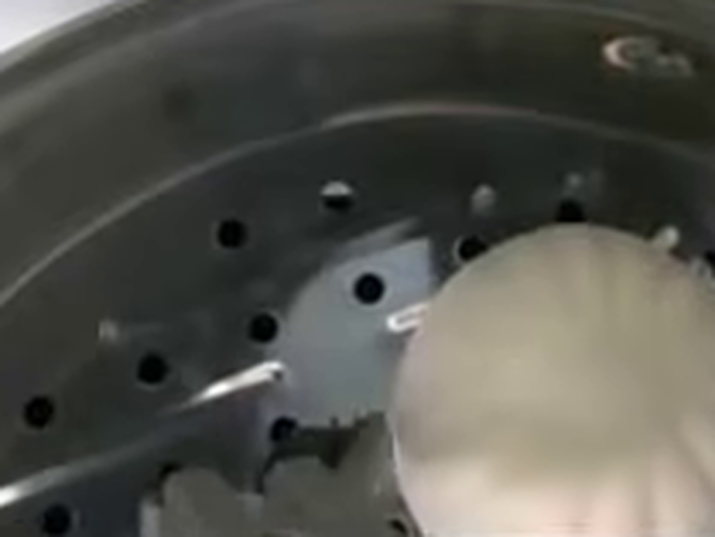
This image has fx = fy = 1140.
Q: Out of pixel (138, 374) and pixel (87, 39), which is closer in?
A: pixel (87, 39)
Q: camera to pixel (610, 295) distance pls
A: 0.226 m
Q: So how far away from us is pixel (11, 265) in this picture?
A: 0.237 m
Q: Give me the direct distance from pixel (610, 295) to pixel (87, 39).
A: 0.109 m
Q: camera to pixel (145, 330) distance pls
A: 0.257 m
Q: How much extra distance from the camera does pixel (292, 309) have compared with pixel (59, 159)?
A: 0.041 m
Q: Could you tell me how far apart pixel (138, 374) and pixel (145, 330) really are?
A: 0.010 m
